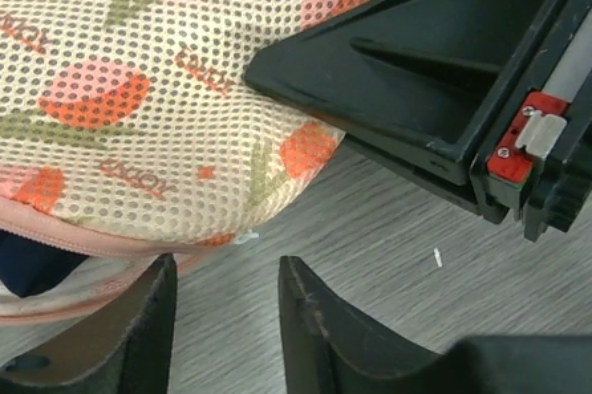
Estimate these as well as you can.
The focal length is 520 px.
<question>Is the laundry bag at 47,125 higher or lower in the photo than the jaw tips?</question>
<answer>higher</answer>
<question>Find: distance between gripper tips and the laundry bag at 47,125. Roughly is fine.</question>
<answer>7 centimeters</answer>
